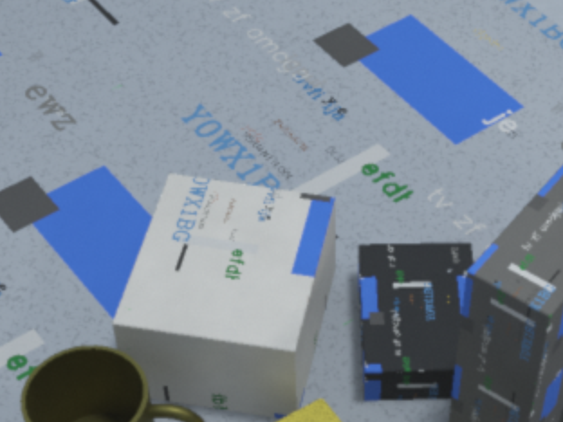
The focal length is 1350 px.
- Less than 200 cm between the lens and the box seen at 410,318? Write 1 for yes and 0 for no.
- 1
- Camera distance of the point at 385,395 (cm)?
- 97.0 cm
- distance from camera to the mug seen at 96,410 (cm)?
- 96.8 cm
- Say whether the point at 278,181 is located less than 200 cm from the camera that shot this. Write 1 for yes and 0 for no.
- 1
